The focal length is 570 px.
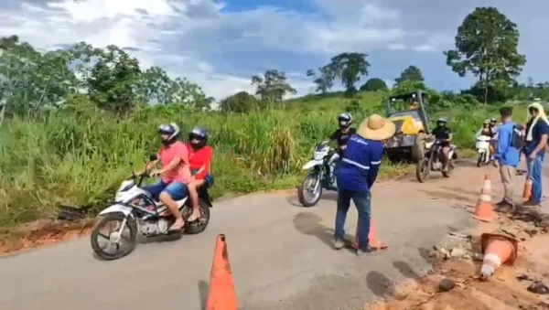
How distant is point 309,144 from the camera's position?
643 inches

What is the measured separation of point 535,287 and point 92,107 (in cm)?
1145

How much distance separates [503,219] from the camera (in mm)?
9930

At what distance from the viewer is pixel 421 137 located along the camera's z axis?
16.4m

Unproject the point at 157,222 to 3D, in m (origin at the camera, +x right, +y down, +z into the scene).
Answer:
(-1.56, 0.90, 7.56)

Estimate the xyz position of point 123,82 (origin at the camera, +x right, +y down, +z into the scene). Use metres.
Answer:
(-4.98, -2.38, 18.61)

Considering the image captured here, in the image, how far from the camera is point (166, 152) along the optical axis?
764cm

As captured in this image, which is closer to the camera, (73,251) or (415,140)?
(73,251)

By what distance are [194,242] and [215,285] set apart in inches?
112

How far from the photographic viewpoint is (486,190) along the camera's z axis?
382 inches

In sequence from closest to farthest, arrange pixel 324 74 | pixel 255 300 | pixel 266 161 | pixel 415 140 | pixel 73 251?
pixel 255 300, pixel 73 251, pixel 266 161, pixel 415 140, pixel 324 74

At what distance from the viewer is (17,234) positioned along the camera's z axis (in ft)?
28.0

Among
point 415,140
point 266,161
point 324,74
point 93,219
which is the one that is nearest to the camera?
point 93,219

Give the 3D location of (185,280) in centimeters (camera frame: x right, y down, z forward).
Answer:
(-101, 142, 640)

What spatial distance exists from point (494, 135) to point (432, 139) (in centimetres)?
378

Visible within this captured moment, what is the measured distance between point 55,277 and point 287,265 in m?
2.75

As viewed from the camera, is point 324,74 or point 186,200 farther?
point 324,74

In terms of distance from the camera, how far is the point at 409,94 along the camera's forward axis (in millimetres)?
18000

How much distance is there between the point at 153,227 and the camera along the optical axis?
7527 millimetres

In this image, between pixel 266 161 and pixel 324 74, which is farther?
pixel 324 74

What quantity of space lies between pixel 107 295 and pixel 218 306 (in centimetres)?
150

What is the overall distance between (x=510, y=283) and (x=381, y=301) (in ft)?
5.75

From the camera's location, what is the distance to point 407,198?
37.8 feet
